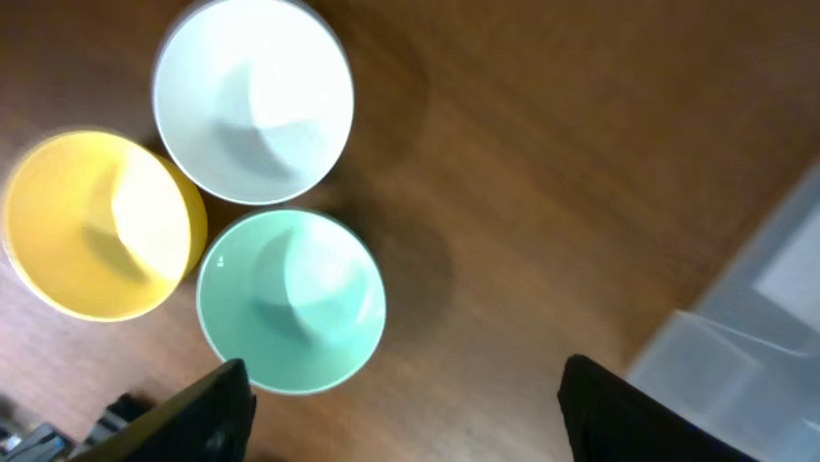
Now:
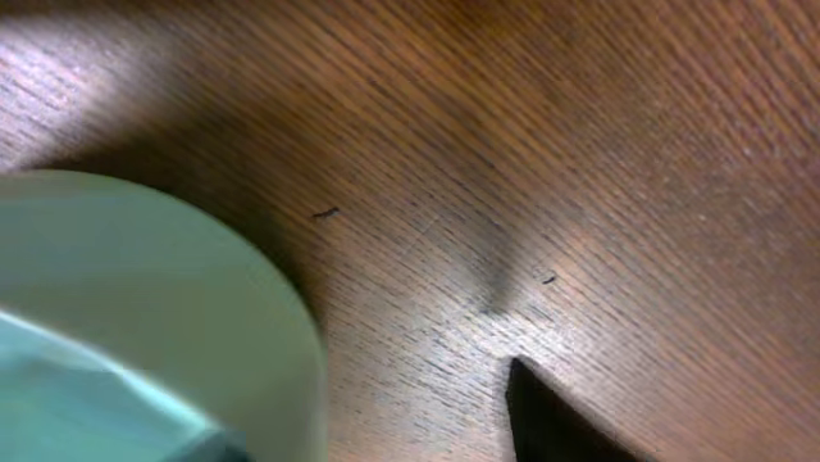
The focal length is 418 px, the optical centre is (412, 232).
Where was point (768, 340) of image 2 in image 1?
[534, 271]
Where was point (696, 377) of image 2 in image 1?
[517, 291]
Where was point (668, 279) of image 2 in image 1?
[493, 249]
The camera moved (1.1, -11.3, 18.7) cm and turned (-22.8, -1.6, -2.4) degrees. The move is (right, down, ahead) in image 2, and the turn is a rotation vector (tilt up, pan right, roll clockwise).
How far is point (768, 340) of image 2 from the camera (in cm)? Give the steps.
Same point in image 1: (534, 271)
Lens distortion: small
Corrected for the turn = (534, 271) rotated by (22.8, 1.6, 2.4) degrees = (554, 106)
Disparity in y = 106 − 340 = -234 px
Pixels from centre = 106 − 232 = -126 px
Depth = (focal length × move down − pixels from centre × move ahead) ÷ disparity = (418 × (-11.3) − (-126) × 18.7) ÷ (-234) = (-4723.4 − (-2356.2)) ÷ (-234) = -2367.2 ÷ (-234) = 10.1 cm
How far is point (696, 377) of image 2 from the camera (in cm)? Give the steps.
Same point in image 1: (517, 291)
Lens distortion: small
Corrected for the turn = (517, 291) rotated by (22.8, 1.6, 2.4) degrees = (533, 127)
Disparity in y = 127 − 377 = -250 px
Pixels from centre = 127 − 232 = -105 px
Depth = (focal length × move down − pixels from centre × move ahead) ÷ disparity = (418 × (-11.3) − (-105) × 18.7) ÷ (-250) = (-4723.4 − (-1963.5)) ÷ (-250) = -2759.9 ÷ (-250) = 11.0 cm
